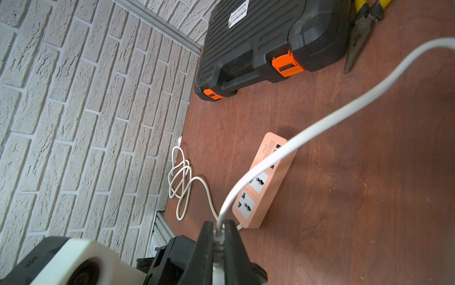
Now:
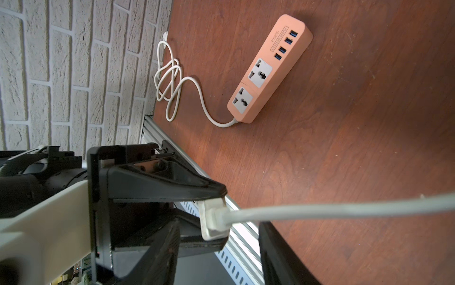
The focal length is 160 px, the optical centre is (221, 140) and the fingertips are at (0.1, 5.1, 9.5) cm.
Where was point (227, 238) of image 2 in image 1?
out of view
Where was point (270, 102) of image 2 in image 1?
[274, 206]
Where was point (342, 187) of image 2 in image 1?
out of view
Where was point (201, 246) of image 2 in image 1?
out of view
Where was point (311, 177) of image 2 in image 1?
out of view
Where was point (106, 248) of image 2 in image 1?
out of view
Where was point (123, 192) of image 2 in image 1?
out of view
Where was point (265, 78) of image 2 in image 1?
[263, 184]
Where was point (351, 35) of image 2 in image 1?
[330, 146]
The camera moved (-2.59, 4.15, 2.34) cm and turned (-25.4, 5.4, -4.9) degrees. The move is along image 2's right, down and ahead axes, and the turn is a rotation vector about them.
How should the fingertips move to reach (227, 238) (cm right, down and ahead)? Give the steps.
In image 1: out of view, so can't triangulate
Estimated depth ≈ 10.7 cm
Right of the camera ≈ 0.4 cm
Down from the camera ≈ 6.1 cm
From the fingertips = (right, down, depth) - fingertips = (0.4, 6.1, 10.7) - (0.1, 5.1, 9.5) = (0.3, 1.0, 1.2) cm
Would closing now pinch that exact spot? maybe
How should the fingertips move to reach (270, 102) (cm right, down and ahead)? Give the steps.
In image 1: (274, 206)
Lens distortion: small, but non-square pixels can throw off triangulation
Estimated depth ≈ 27.2 cm
Right of the camera ≈ 8.4 cm
Down from the camera ≈ -6.0 cm
From the fingertips = (right, down, depth) - fingertips = (8.4, -6.0, 27.2) - (0.1, 5.1, 9.5) = (8.3, -11.1, 17.7) cm
Would closing now pinch that exact spot? no
